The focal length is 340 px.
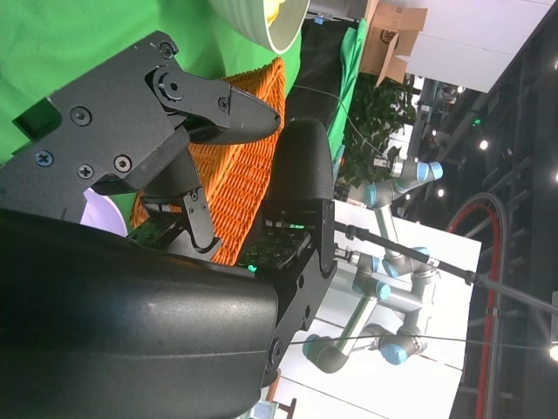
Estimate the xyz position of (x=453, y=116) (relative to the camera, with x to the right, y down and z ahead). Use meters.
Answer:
(2.739, -1.478, 5.417)

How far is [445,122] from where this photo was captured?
5.416m

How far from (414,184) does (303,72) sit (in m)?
0.598

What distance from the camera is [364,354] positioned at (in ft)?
5.772

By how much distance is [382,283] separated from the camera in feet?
4.758

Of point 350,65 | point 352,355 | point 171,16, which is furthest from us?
point 352,355

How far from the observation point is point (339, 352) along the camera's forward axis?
4.508 feet

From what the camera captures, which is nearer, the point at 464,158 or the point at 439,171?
the point at 439,171

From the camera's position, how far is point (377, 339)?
5.200 ft

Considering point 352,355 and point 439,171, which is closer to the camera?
point 439,171

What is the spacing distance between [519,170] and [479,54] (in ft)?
7.372

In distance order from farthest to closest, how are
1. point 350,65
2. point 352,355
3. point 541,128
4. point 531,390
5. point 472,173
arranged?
point 472,173 → point 541,128 → point 531,390 → point 352,355 → point 350,65

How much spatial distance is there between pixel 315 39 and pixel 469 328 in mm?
3542

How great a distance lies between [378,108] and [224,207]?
365.0 centimetres

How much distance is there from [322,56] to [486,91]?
1.837 m

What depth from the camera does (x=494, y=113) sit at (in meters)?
4.607

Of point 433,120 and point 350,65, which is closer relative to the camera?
point 350,65

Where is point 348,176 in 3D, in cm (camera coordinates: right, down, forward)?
(78.1, -38.2, 409.5)

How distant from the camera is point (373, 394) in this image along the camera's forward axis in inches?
67.19

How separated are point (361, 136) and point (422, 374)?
272.3 centimetres

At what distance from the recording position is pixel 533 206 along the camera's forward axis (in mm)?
3378

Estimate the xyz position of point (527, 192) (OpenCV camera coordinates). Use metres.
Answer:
(2.681, -0.176, 3.694)

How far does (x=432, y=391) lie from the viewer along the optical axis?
168.0 cm
